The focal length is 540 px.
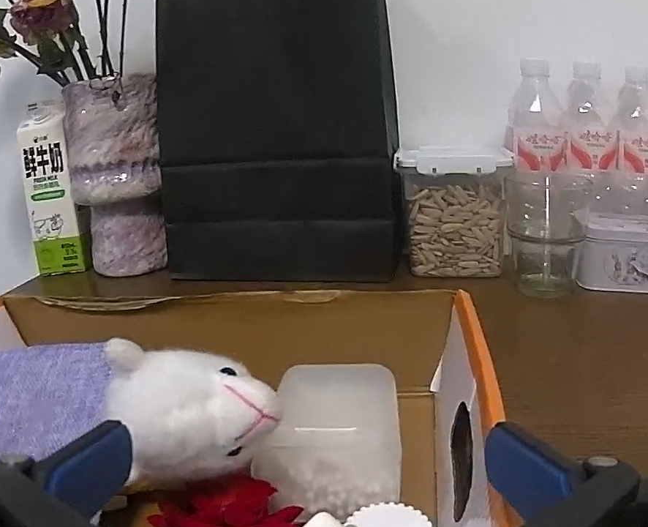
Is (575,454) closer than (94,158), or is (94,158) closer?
(575,454)

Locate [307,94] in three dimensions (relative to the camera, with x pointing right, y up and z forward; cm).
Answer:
(-1.6, 16.9, 52.8)

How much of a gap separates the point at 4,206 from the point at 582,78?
865 mm

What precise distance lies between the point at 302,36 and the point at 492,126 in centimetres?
24.4

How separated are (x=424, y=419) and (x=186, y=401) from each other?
0.576 ft

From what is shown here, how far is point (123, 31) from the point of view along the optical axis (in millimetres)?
656

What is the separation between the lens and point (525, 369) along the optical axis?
0.360 m

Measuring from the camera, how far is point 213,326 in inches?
13.31

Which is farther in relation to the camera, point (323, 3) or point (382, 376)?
point (323, 3)

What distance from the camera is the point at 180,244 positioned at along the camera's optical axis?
60.0 centimetres

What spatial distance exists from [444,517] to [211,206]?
17.43 inches

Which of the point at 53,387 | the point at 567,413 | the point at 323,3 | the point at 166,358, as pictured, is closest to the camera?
the point at 166,358

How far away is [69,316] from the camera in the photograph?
0.355 meters

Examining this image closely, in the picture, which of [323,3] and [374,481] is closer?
[374,481]

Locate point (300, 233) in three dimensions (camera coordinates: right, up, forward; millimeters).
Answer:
(-25, 31, 564)

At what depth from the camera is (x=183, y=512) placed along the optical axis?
0.619ft

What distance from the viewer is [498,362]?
371mm

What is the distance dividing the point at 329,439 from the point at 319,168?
0.361 meters

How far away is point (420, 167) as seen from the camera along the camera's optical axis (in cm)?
51.8

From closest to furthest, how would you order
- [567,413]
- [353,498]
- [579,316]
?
[353,498], [567,413], [579,316]

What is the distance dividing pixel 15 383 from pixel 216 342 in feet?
0.451

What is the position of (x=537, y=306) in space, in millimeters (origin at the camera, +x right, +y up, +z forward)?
(194, -37, 467)

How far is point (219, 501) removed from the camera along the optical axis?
0.190 m
